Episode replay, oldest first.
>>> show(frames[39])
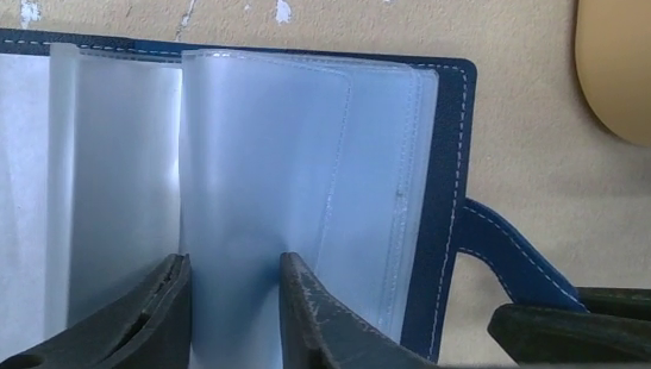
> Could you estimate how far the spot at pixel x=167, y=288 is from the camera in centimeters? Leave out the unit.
10.7
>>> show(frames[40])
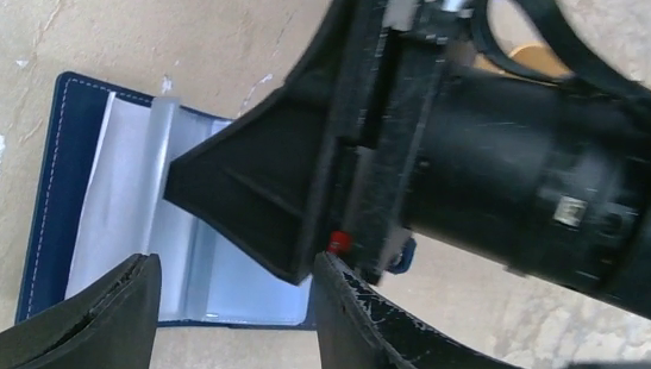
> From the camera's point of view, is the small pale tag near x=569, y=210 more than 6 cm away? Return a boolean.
True
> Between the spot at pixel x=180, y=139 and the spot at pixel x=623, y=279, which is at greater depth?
spot at pixel x=180, y=139
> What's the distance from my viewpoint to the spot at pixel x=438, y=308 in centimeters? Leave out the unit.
32.8
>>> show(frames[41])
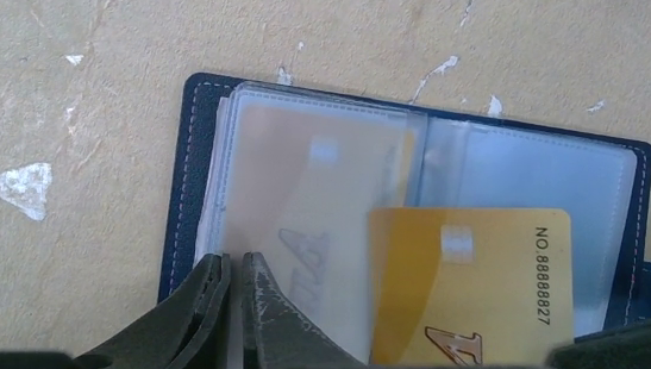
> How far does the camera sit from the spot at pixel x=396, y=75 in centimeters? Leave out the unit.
16.8
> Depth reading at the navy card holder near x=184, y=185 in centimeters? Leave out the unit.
15.3
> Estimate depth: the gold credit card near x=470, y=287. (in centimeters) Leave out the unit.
15.7
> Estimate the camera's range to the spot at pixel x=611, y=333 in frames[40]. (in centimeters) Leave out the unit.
42.4
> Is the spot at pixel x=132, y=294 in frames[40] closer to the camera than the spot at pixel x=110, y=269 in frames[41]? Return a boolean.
True
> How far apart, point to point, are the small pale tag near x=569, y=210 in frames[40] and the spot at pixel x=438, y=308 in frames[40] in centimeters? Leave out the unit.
20.2
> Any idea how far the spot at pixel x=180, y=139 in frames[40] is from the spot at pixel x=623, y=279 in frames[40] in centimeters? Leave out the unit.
17.7
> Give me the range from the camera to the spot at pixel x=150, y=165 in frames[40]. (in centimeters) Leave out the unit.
22.8
